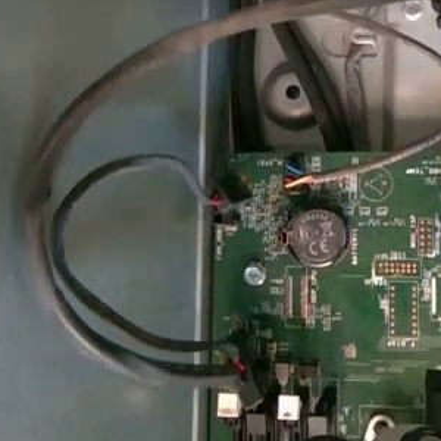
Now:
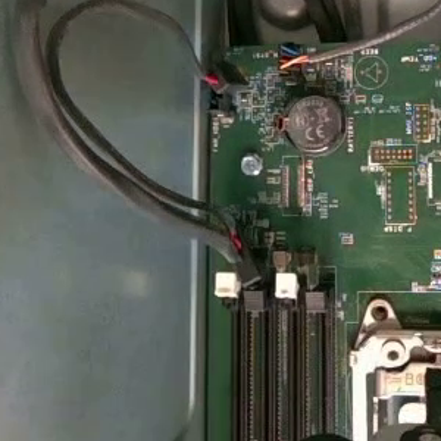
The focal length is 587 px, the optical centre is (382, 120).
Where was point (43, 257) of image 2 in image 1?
[46, 437]
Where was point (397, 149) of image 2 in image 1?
[401, 263]
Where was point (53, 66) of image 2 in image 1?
[57, 251]
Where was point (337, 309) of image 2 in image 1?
[339, 423]
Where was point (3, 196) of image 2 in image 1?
[7, 393]
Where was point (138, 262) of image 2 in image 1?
[141, 398]
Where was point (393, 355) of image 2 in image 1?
out of view
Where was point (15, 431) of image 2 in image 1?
out of view
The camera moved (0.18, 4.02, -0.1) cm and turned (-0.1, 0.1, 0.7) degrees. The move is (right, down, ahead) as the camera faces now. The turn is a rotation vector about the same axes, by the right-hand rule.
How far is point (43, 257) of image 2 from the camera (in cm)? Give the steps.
In image 1: (46, 437)
Lens distortion: too large to triangulate
Estimated depth ≈ 12.8 cm
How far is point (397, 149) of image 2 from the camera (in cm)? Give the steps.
In image 1: (401, 263)
Lens distortion: small
Without the rotation = (401, 263) rotated by (0.1, -0.1, -0.7) degrees = (402, 262)
Shift in y = 262 − 149 = 113 px
Pixels from centre = 262 − 120 = 142 px
Depth = (focal length × move down − pixels from centre × move ahead) / shift = (587 × 4.02 − 142 × (-0.1)) / 113 = (2359.74 − (-14.2)) / 113 = 2373.94 / 113 = 21.0 cm
